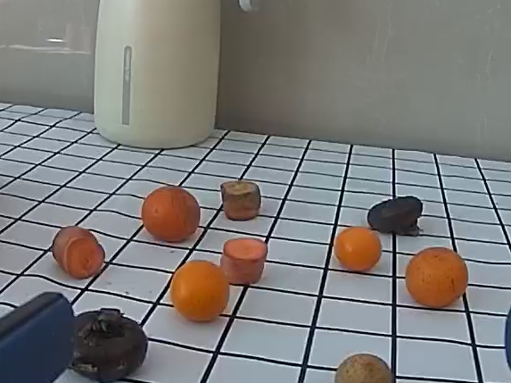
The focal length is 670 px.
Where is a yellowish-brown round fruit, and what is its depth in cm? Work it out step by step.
Location: (362, 378)
Endpoints: (333, 381), (391, 381)
Size in pixels = 391 − 333 = 58 px
Physical size ≈ 2.6 cm
Depth = focal length × physical size ÷ size in pixels = 670 × 2.6 ÷ 58 = 30.0 cm
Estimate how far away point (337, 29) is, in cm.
74.9
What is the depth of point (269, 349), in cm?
34.6
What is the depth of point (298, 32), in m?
0.756
